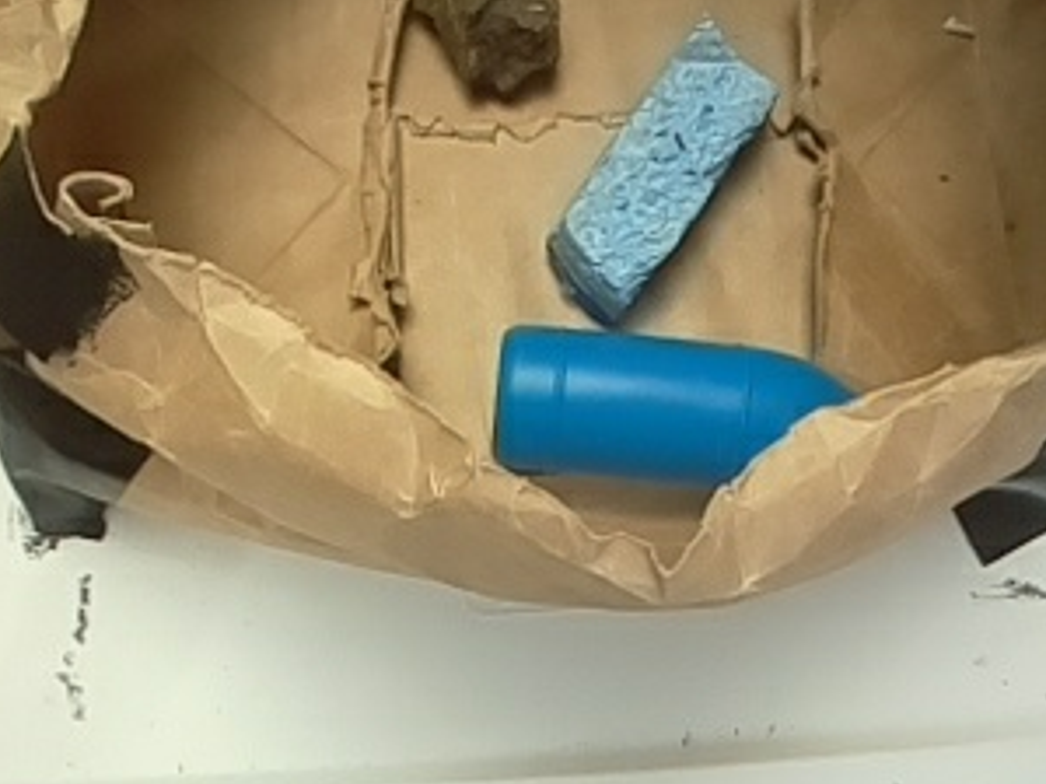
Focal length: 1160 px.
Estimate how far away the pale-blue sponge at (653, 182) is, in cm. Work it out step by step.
True size ≈ 6.9 cm
Edges: (575, 294), (740, 59)
Size in the image = √((740 − 575)² + (294 − 59)²) = 287 px
Distance from the camera = focal length × true size ÷ size in the image = 1160 × 6.9 ÷ 287 = 27.9 cm
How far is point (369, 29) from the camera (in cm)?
29.8
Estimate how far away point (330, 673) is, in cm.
28.7
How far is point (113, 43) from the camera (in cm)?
30.3
